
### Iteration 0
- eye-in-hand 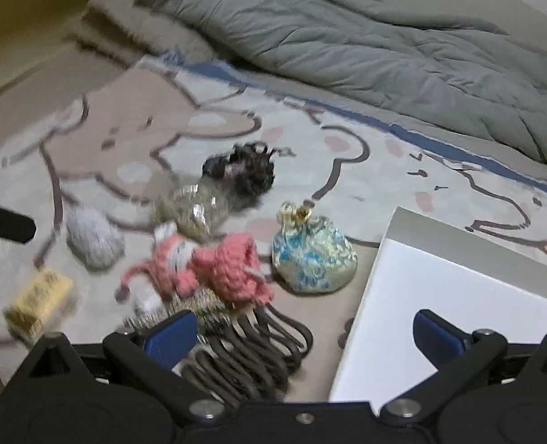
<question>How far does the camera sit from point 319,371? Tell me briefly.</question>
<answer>27 centimeters from the camera.</answer>

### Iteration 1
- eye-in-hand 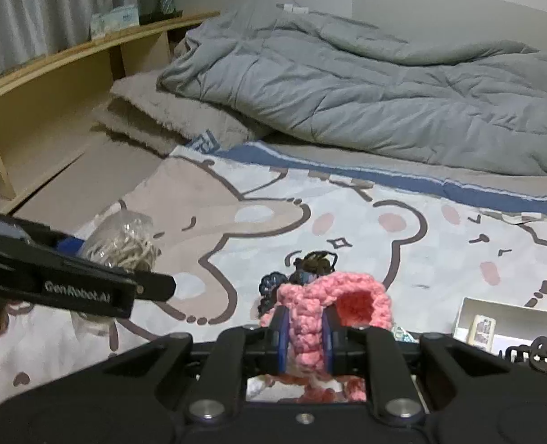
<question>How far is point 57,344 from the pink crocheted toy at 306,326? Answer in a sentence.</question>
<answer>It comes to 39 centimeters.</answer>
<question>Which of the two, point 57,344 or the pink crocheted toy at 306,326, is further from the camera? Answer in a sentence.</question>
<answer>I'd go with point 57,344.</answer>

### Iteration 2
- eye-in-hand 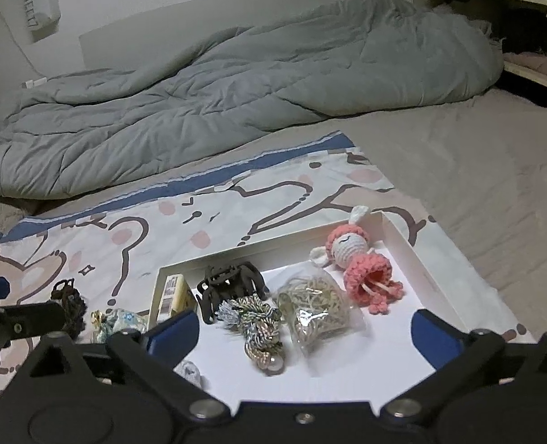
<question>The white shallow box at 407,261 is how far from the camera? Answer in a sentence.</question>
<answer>It's roughly 38 centimeters from the lens.</answer>
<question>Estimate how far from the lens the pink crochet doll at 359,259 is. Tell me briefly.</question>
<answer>36 centimeters.</answer>
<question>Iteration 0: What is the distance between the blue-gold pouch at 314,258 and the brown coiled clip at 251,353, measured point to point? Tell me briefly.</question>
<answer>About 12 centimeters, straight-line.</answer>
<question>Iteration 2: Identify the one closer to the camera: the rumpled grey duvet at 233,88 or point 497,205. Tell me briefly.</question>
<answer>Point 497,205, it seems.</answer>
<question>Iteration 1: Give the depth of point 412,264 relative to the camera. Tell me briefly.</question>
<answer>42 centimeters.</answer>
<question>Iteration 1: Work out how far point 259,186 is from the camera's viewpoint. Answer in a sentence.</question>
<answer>It's about 61 centimeters away.</answer>
